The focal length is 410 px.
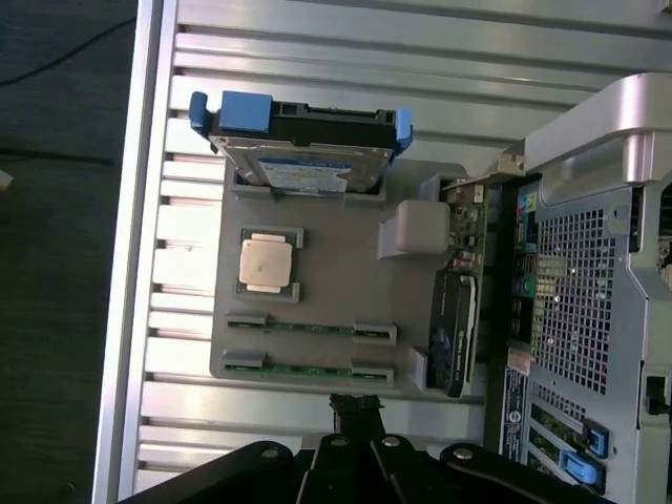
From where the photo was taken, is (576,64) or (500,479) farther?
(576,64)

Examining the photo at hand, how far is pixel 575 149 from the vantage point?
0.261 m

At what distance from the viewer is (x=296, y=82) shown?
0.383m

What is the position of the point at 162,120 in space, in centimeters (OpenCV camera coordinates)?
(-15.9, -12.5, 37.7)

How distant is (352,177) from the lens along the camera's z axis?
29.0 cm

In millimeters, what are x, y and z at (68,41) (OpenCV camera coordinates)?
(-812, -656, 1245)

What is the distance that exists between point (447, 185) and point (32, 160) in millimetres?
1357

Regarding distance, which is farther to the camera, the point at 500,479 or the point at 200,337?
the point at 200,337

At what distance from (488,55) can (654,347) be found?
0.978ft

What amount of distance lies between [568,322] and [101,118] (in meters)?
1.368

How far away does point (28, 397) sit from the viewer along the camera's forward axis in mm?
1203

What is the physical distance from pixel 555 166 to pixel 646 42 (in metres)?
0.200

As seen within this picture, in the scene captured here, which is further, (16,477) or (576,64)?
(16,477)

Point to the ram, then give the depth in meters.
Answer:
[307, 369], 0.359 meters

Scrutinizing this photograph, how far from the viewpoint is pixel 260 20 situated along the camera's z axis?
0.384 meters

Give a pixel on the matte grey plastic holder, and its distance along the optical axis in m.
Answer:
[336, 279], 0.369 m

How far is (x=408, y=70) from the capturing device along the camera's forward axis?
1.269ft

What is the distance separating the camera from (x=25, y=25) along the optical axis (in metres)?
1.246

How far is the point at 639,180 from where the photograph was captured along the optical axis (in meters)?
0.221
